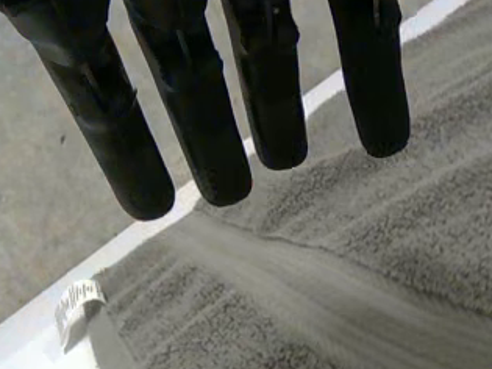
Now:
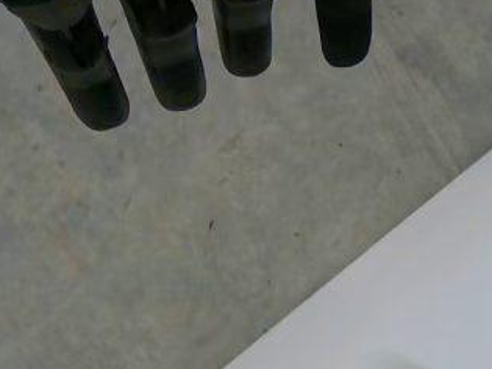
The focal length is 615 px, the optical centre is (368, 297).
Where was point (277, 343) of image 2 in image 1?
[123, 241]
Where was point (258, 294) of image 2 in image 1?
[108, 202]
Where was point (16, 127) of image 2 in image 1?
out of view
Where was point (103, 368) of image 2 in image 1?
out of view
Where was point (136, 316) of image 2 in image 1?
out of view
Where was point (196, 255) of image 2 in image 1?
[49, 165]
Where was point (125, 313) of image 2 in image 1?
out of view
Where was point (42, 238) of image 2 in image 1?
out of view
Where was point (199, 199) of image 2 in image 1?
[50, 115]
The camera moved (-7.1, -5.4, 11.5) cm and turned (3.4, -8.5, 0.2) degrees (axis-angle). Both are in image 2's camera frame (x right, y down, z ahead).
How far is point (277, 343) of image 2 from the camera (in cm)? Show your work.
Match in image 1: (123, 241)
Lens distortion: small
Corrected for the turn = (123, 241) rotated by (-3.4, 8.5, -0.2) degrees = (224, 280)
Parallax in y = 280 − 343 = -63 px
Pixels from centre = 280 − 297 = -17 px
Depth = (focal length × move down − pixels from centre × move ahead) / parallax = (615 × (-5.4) − (-17) × 11.5) / (-63) = (-3321 − (-195.5)) / (-63) = -3125.5 / (-63) = 49.6 cm
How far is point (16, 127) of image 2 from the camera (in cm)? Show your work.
Match in image 1: out of view, so can't triangulate
Depth by eye ≈ 44.2 cm
